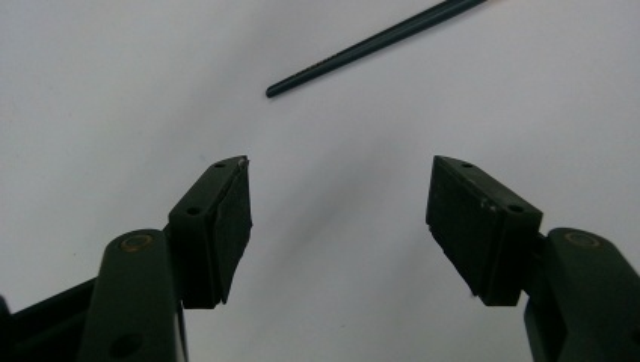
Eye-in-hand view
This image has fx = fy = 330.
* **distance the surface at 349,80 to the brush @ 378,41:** 21 mm
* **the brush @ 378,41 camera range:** 149 mm
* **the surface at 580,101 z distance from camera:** 149 mm
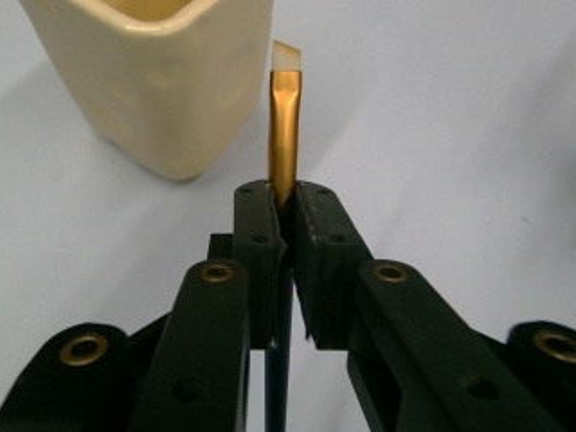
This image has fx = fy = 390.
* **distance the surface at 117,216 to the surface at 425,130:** 195 mm
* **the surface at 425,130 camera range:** 257 mm
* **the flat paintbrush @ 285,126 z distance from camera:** 94 mm
